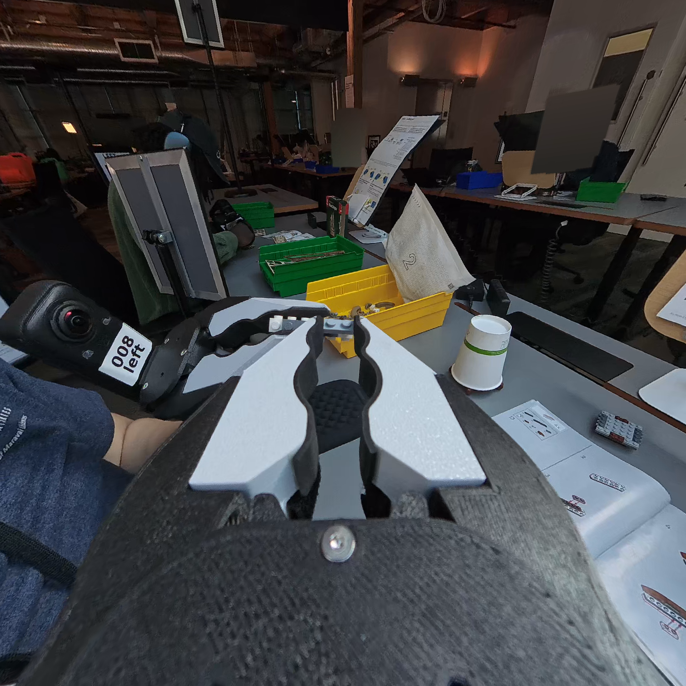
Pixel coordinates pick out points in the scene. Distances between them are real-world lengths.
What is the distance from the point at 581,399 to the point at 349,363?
1.375 ft

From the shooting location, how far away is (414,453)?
0.070 metres

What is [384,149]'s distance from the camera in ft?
3.888

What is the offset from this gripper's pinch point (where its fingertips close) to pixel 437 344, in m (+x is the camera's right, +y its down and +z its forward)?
(0.216, 0.016, 0.496)

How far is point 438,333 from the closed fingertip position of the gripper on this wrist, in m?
0.579

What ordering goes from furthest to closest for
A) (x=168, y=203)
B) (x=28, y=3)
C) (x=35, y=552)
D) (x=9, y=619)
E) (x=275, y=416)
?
1. (x=28, y=3)
2. (x=168, y=203)
3. (x=35, y=552)
4. (x=9, y=619)
5. (x=275, y=416)

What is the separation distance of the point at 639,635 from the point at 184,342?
18.89 inches

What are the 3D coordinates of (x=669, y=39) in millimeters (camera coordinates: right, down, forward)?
(3320, -3091, 2931)

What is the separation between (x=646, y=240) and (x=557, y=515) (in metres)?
5.148

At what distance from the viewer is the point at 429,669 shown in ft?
0.124

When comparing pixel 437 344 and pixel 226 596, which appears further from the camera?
pixel 437 344

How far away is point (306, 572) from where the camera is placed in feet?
0.153

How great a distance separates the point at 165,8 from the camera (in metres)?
3.256

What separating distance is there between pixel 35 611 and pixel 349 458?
1.055 ft

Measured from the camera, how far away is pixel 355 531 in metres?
0.052

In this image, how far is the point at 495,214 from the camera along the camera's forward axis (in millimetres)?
2046

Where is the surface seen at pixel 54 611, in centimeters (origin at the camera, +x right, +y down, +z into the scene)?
(-17.8, 16.6, 17.8)

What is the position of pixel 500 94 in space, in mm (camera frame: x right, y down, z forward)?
(2568, -4058, 4707)

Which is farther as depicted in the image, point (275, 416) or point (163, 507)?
point (275, 416)

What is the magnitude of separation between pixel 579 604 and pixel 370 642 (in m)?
0.035

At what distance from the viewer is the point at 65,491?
0.744 ft

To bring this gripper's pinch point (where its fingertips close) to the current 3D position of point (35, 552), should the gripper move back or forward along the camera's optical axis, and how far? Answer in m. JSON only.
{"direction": "forward", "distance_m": 0.029}

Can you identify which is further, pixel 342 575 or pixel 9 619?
pixel 9 619

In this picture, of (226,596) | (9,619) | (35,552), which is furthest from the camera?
(35,552)

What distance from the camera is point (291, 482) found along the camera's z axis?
2.82 inches

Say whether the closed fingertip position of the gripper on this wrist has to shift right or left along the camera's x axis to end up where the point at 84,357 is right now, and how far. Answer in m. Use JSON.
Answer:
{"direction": "left", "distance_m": 0.165}

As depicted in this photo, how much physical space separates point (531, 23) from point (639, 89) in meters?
2.032
